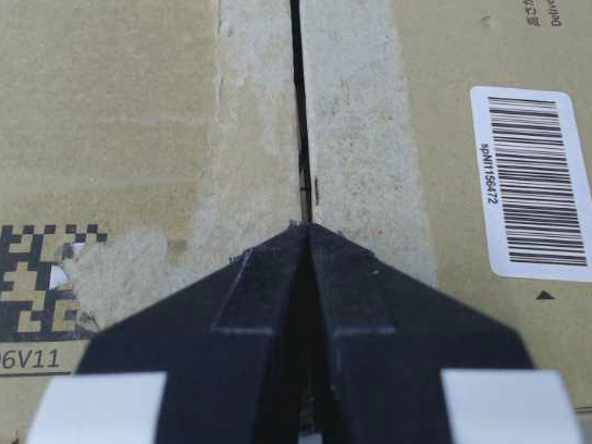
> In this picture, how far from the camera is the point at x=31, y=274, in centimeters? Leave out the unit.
16.9
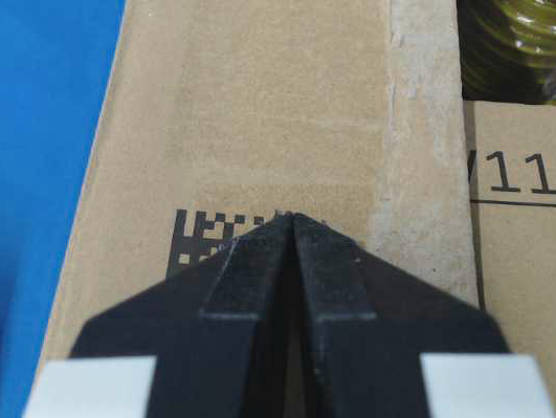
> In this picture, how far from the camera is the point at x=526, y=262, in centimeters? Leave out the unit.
18.8
